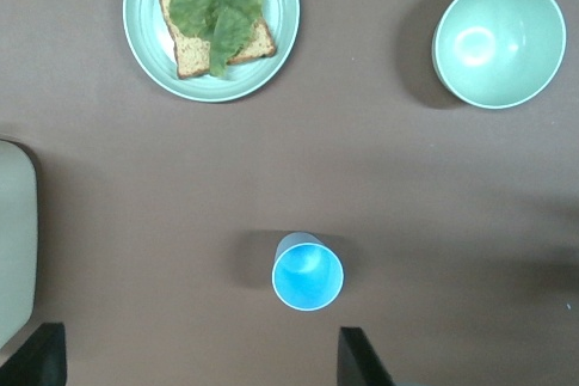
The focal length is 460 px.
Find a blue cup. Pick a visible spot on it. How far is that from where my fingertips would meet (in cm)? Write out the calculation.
Where the fingertips would meet: pixel (202, 352), depth ≈ 16.4 cm
Blue cup: pixel (308, 274), depth ≈ 57.1 cm
Ahead = object depth - fingertip depth = 57.1 - 16.4 = 40.7 cm
Right of the fingertips ≈ 10.5 cm
Down from the fingertips ≈ 5.7 cm
Distance = √(ahead² + right² + down²) = √(40.7² + 10.5² + 5.7²) = 42.4 cm
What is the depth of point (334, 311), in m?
0.595
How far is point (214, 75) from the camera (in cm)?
52.8
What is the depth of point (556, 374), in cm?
59.8
